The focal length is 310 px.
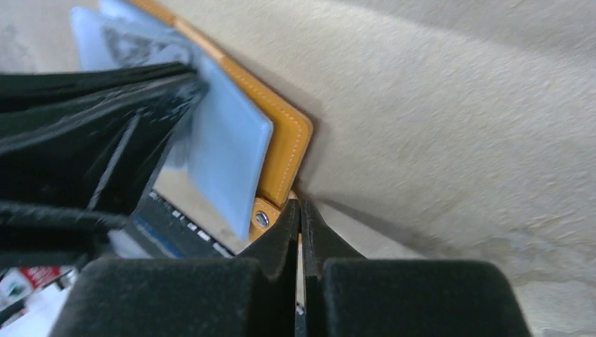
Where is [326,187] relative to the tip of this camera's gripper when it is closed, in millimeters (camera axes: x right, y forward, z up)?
(13, 1, 9)

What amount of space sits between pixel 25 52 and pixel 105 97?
303mm

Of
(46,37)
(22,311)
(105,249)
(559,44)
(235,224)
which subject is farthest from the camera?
(22,311)

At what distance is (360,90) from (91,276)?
10.5cm

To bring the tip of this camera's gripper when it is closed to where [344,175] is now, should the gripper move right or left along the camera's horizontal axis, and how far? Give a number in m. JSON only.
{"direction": "right", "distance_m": 0.020}

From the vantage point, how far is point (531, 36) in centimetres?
8.2

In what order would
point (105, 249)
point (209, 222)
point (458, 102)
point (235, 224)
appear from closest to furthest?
point (458, 102), point (105, 249), point (235, 224), point (209, 222)

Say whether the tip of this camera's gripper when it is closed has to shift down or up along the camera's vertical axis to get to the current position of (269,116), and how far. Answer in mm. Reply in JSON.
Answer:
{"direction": "up", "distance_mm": 41}

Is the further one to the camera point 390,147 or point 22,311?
point 22,311

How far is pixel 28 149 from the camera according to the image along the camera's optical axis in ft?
0.369

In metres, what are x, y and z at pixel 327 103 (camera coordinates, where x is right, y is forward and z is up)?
(0.010, 0.129, 0.030)

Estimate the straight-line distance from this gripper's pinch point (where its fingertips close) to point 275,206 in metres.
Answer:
0.016

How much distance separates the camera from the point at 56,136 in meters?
0.116

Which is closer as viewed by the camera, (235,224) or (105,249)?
(105,249)

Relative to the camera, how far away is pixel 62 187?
129 millimetres

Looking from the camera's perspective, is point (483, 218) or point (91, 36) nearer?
point (483, 218)

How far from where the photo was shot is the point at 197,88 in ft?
0.495

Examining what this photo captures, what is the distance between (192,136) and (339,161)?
0.315 feet

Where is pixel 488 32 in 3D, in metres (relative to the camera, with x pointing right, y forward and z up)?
(0.053, 0.087, 0.041)

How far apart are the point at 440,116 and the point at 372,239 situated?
0.224ft

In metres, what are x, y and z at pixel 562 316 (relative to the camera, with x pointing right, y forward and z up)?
(0.095, 0.110, -0.052)

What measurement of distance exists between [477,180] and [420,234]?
3.6 centimetres

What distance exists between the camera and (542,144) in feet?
0.298

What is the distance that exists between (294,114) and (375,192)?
0.049 metres

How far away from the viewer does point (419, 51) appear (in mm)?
99

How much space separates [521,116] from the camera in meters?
0.091

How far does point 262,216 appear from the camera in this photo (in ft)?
0.546
